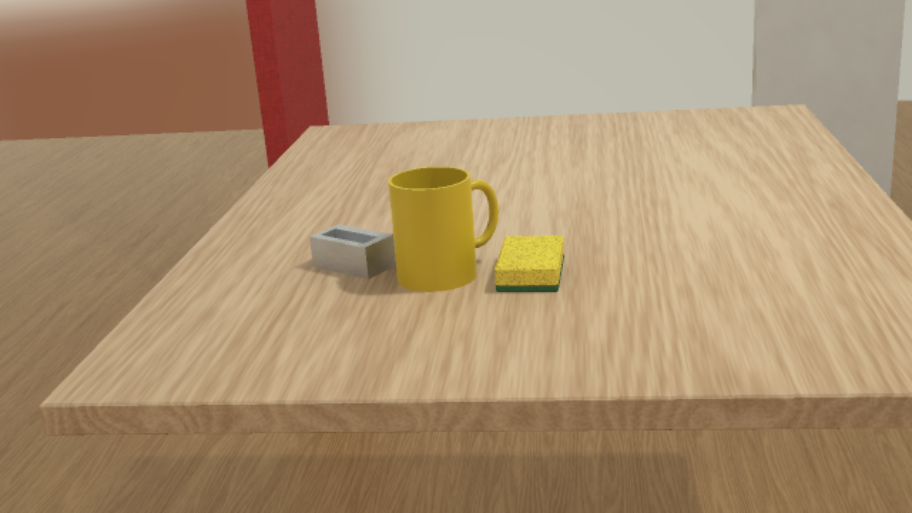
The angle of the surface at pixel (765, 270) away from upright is 90 deg.
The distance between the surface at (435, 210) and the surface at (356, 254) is 117 mm.
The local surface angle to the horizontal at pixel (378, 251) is 89 deg.
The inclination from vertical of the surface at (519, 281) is 1 deg.
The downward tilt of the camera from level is 20 deg.
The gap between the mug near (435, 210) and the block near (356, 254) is 19 mm.
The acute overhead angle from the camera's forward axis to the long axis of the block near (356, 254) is 52 deg.
